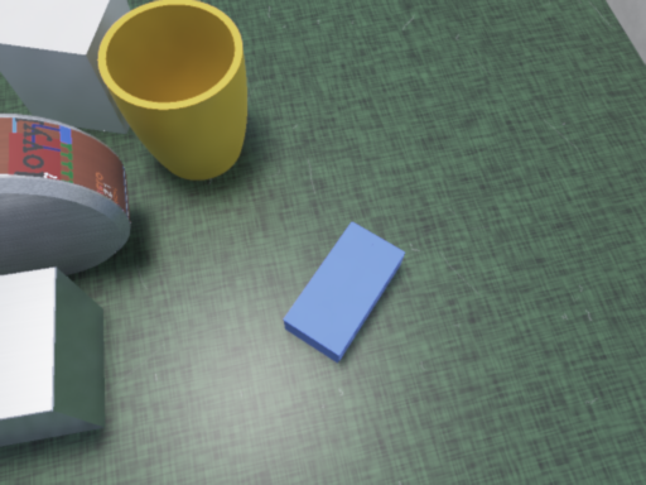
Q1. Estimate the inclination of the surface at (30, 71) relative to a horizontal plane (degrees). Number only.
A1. 90

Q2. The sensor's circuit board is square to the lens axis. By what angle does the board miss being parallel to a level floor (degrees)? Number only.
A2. 24

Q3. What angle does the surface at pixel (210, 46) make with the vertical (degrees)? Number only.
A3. 3

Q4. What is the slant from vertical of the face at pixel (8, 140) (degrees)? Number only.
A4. 73

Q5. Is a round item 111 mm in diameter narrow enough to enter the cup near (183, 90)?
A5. Nope

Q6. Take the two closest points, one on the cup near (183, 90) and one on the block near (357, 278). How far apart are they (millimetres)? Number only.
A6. 69

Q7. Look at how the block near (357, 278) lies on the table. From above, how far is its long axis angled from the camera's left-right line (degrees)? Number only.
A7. 57

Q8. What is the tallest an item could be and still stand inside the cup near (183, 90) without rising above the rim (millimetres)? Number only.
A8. 67

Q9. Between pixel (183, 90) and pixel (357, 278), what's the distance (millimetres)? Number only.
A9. 137

